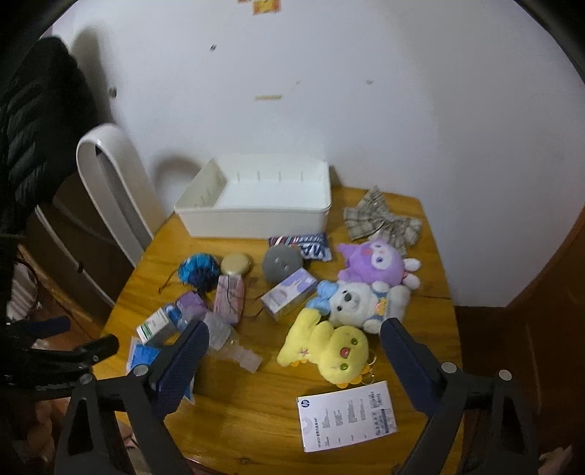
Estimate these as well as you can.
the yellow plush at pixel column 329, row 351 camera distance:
26.8 cm.
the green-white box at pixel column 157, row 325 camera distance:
30.2 cm.
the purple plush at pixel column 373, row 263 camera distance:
34.4 cm.
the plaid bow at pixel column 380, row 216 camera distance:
43.5 cm.
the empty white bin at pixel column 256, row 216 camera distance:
40.7 cm.
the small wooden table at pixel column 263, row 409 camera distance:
25.1 cm.
